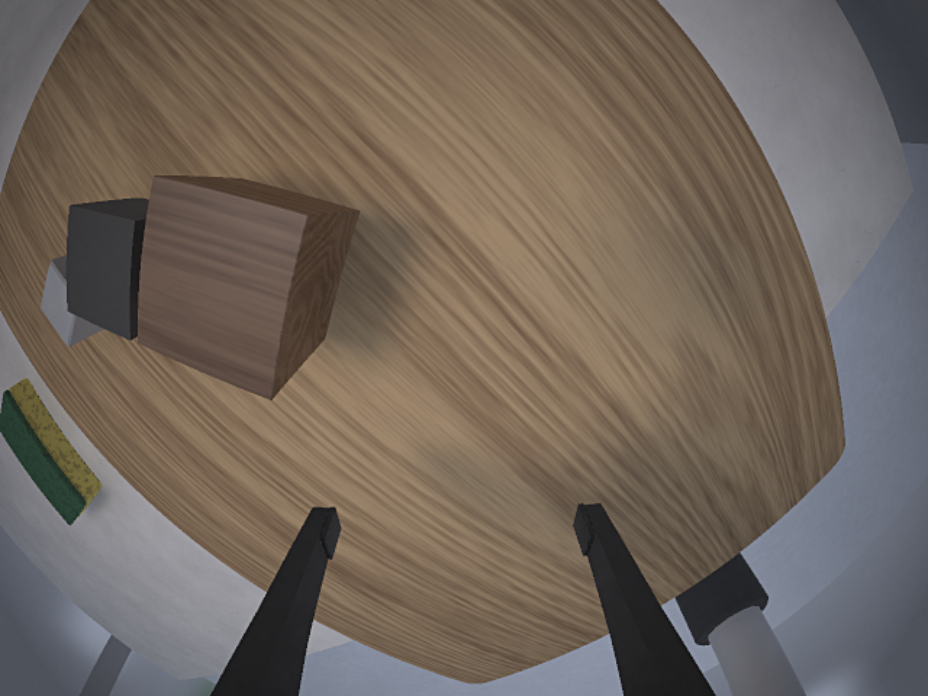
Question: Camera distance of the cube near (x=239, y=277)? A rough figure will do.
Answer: 9 centimeters.

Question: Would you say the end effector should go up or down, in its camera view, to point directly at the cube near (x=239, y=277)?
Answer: Up.

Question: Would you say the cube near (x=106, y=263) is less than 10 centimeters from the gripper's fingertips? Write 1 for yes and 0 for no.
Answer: 0

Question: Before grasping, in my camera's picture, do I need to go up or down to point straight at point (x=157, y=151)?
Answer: Up.

